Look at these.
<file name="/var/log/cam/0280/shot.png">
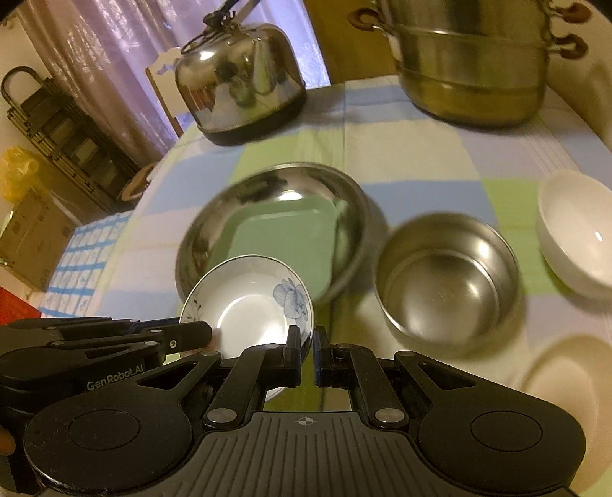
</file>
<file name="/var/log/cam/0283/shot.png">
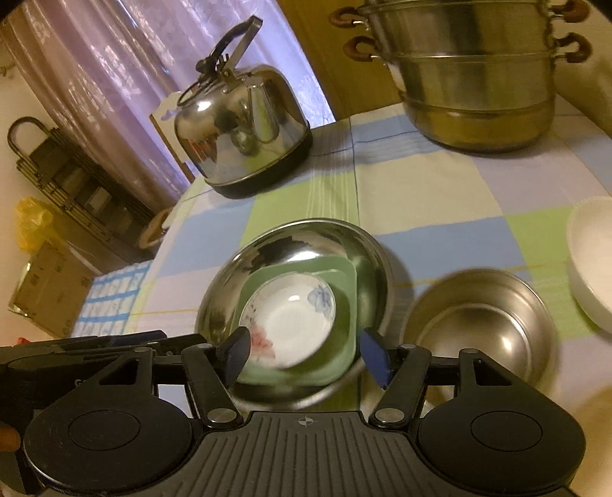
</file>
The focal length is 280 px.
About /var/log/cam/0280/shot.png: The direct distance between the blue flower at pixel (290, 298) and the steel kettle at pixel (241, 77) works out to 38.8cm.
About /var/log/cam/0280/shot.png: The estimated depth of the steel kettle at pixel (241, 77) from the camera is 37.3cm.
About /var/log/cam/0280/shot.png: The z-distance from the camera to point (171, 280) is 33.0cm.
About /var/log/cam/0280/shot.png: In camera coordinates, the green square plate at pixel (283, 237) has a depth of 30.9cm.
